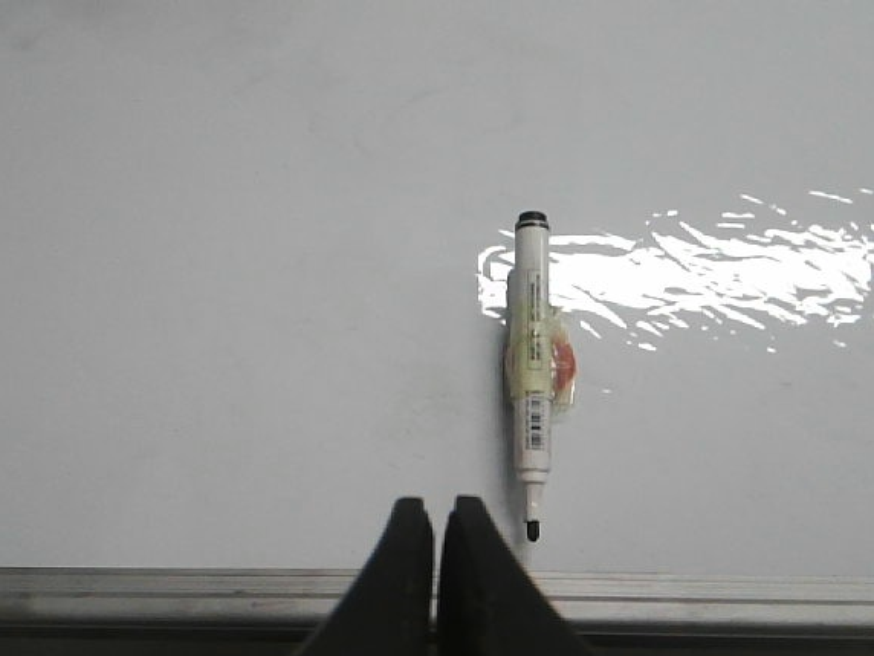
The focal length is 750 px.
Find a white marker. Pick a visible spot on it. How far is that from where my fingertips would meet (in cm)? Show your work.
Where the fingertips would meet: at (435, 550), depth ≈ 11.6 cm
White marker: at (530, 312), depth ≈ 31.3 cm
Forward = object depth − fingertip depth = 31.3 − 11.6 = 19.7 cm
Right of the fingertips ≈ 3.9 cm
Down from the fingertips ≈ -4.3 cm
Distance = √(forward² + right² + down²) = √(19.7² + 3.9² + (-4.3)²) = 20.5 cm
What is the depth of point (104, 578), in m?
0.293
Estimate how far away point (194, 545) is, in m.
0.299
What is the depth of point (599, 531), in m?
0.304
